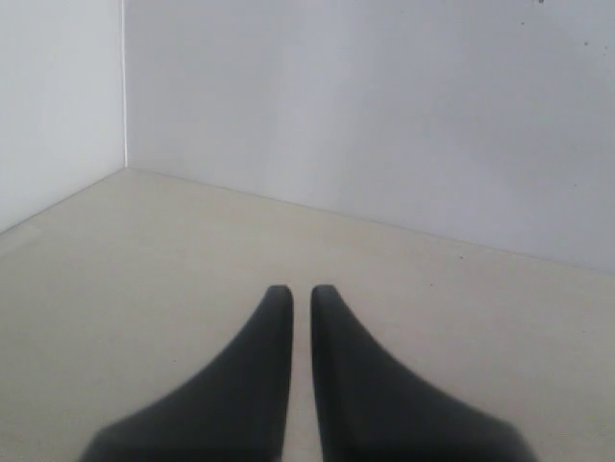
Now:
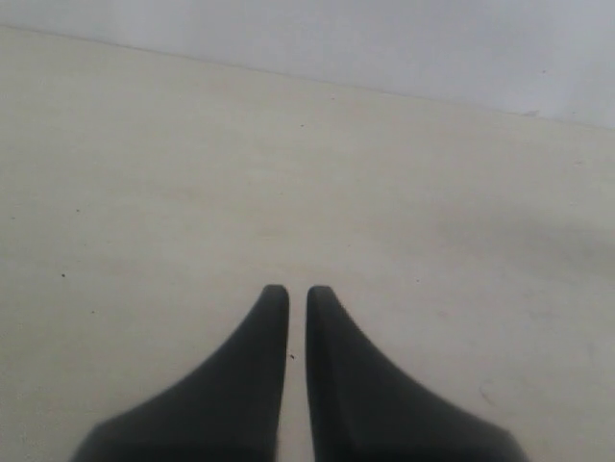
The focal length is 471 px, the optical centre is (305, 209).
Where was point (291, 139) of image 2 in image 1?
[419, 299]
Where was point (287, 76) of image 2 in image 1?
[415, 233]
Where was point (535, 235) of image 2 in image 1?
out of view
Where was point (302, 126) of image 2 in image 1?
[430, 286]
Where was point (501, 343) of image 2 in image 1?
out of view
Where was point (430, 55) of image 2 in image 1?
[567, 228]
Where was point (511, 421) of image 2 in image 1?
out of view
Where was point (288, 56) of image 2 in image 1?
[418, 215]
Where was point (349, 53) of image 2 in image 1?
[479, 218]
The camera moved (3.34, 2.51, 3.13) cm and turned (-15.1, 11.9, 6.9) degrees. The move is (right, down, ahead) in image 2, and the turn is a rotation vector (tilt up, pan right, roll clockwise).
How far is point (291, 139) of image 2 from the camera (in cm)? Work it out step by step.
Match in image 1: (419, 299)
Lens distortion: small
Corrected for the turn = (419, 299) rotated by (15.1, -11.9, -6.9) degrees = (320, 165)
Disparity in x = 320 - 291 = 29 px
Pixels from centre = 320 - 305 = 15 px
Depth = (focal length * move right - pixels from centre * move ahead) / disparity = (471 * 3.34 - 15 * 3.13) / 29 = (1573.14 - 46.95) / 29 = 1526.19 / 29 = 52.6 cm
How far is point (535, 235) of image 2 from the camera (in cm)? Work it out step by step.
Match in image 1: out of view, so can't triangulate
Depth by eye ~ 45.6 cm
